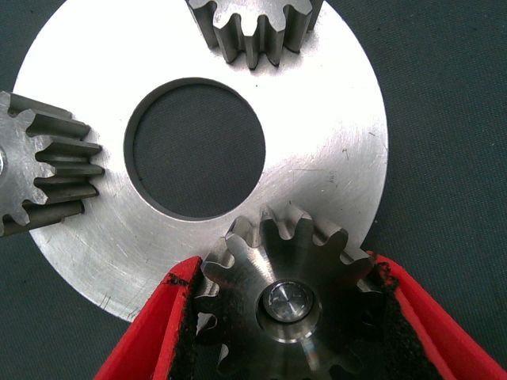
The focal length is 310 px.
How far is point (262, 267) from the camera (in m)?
0.077
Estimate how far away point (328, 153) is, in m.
0.107
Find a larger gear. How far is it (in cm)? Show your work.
Pixel: (287, 294)
Edge pixels: (201, 292), (380, 292)
Apparent size = 380 − 201 = 179 px
Real size ≈ 4.6 cm
Depth = focal length × real size / apparent size = 310 × 4.6 / 179 = 8.0 cm
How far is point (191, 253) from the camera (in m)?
0.110
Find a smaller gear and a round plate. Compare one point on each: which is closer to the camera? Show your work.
Smaller gear: pixel (46, 168), depth ≈ 8.3 cm
Round plate: pixel (103, 53), depth ≈ 10.7 cm
Compare the depths: 8.3 < 10.7
Answer: smaller gear
